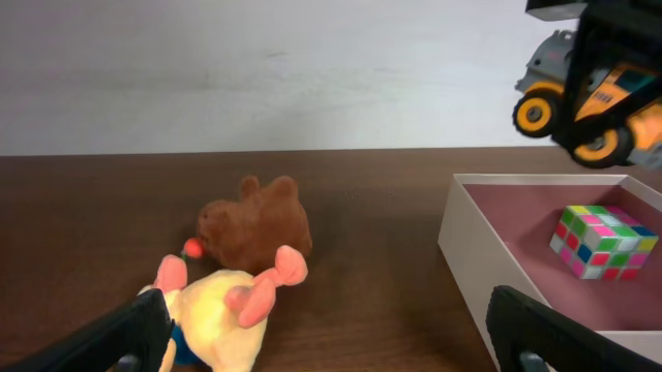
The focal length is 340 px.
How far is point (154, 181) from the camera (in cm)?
51.2
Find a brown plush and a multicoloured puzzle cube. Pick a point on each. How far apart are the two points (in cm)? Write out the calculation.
Brown plush: pixel (251, 225), depth: about 32.3 cm
Multicoloured puzzle cube: pixel (603, 243), depth: about 31.9 cm
Difference in the image plane: about 33.8 cm
Depth difference = 32.3 - 31.9 = 0.4 cm
Total distance = sqrt(difference in the image plane^2 + depth difference^2) = sqrt(33.8^2 + 0.4^2) = 33.8 cm
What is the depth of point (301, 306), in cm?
31.1
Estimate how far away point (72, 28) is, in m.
0.495
